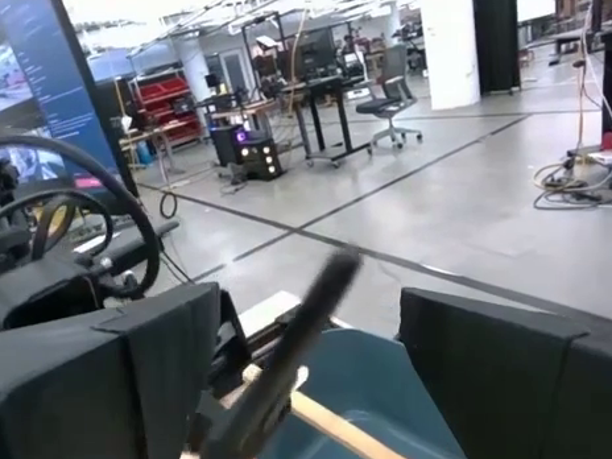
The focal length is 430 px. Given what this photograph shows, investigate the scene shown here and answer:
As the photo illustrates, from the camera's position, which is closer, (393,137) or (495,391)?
(495,391)

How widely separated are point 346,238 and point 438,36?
3.818 metres

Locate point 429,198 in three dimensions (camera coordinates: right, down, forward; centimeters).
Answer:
(98.5, -24.9, 354.0)

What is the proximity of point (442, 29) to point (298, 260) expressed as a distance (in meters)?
4.181

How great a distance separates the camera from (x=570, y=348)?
2.54 inches

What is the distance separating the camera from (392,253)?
9.282 ft

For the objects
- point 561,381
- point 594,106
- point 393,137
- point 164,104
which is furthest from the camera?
point 164,104

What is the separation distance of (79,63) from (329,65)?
14.290 ft

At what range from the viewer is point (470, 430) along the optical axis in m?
0.085

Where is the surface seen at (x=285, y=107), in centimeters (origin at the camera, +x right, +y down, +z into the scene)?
(-25.8, -147.5, 518.5)

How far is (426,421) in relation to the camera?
1.563ft

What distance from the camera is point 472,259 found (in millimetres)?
2553

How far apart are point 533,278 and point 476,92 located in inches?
167.42

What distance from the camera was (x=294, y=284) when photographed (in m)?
2.737

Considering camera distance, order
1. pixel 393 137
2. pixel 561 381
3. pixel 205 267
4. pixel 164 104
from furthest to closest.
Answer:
pixel 164 104 → pixel 393 137 → pixel 205 267 → pixel 561 381

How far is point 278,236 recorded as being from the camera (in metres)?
3.501

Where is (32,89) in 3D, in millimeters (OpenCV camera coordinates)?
(-509, -261, 757)

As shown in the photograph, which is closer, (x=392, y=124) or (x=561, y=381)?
(x=561, y=381)

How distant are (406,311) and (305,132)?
5.362 m

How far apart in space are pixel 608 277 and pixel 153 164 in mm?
5339

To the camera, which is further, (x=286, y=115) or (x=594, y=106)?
(x=286, y=115)

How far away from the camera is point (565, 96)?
17.266ft

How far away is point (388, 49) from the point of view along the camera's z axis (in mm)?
5250
